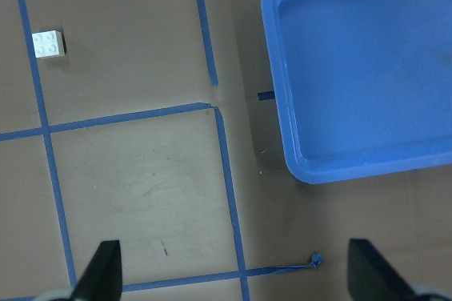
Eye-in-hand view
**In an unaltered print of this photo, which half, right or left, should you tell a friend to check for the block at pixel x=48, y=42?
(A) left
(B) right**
A

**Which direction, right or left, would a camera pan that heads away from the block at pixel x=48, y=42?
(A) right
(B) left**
A

